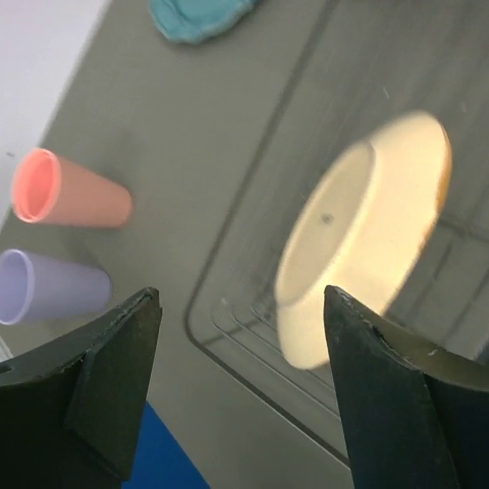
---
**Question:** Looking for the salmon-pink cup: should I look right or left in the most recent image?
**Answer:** left

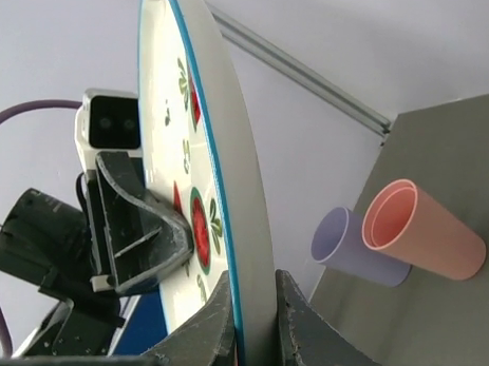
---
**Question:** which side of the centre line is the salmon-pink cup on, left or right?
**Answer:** right

